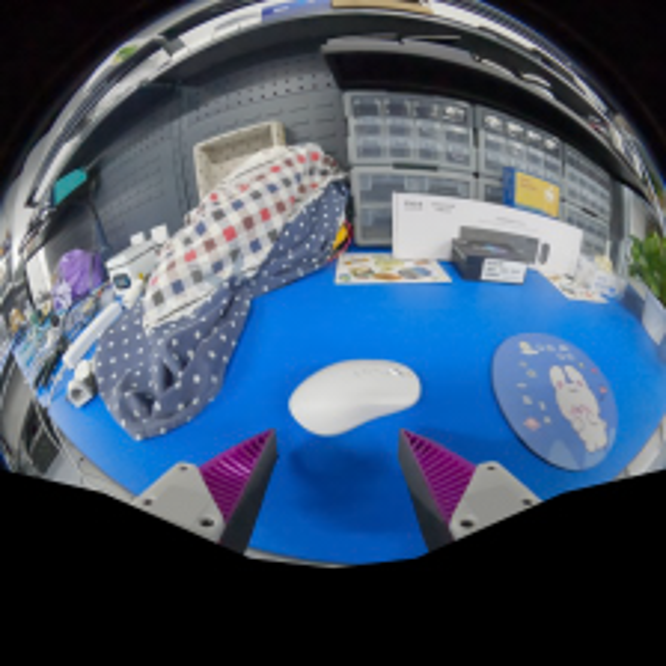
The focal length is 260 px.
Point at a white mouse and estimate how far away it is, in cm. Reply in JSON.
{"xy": [337, 399], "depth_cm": 21.1}
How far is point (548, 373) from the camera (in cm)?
22.8
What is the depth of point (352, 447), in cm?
20.1
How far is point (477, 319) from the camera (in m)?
0.331
